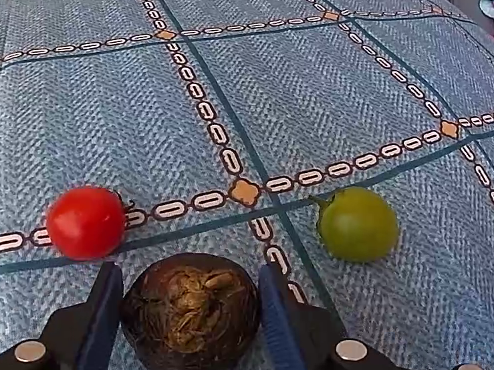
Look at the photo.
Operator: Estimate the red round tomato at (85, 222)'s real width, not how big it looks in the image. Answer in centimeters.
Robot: 2.8 centimeters.
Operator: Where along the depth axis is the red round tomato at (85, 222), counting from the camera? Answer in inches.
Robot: 5.2 inches.
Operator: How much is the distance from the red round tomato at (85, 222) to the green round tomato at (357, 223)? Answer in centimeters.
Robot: 9.4 centimeters.
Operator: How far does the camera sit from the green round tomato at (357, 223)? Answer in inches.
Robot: 5.4 inches.
